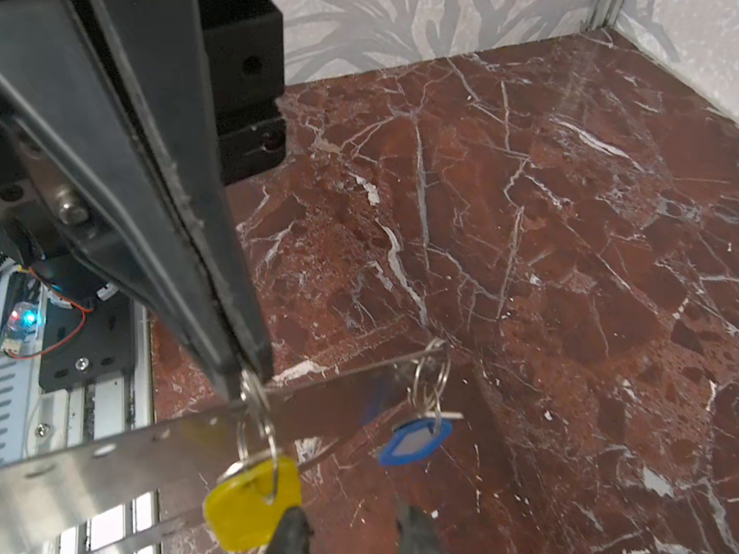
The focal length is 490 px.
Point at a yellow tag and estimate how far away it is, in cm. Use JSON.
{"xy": [242, 514], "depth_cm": 10.8}
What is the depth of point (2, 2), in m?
0.093
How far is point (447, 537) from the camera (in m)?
0.322
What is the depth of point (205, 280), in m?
0.087
